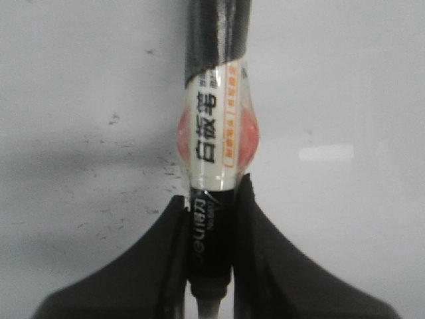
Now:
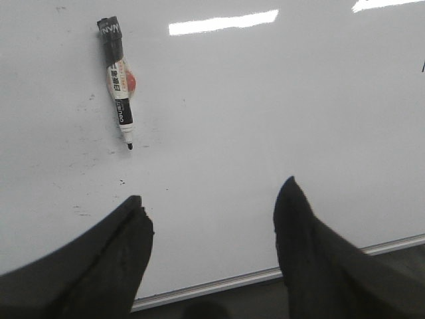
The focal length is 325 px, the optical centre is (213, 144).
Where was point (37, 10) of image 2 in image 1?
out of view
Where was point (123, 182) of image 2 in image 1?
hidden
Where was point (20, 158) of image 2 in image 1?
out of view
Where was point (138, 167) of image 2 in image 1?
hidden
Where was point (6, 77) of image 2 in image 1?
out of view
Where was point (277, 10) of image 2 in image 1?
out of view
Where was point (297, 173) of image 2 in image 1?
out of view
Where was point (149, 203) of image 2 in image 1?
hidden
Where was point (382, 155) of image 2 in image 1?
out of view
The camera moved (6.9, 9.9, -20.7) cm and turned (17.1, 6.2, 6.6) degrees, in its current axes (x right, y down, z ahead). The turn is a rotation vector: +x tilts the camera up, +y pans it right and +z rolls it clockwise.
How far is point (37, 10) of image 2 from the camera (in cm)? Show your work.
Match in image 1: out of view, so can't triangulate
Depth by eye ≈ 32.5 cm
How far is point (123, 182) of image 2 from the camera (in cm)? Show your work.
Match in image 1: hidden, so can't triangulate
Depth by eye ≈ 39.4 cm
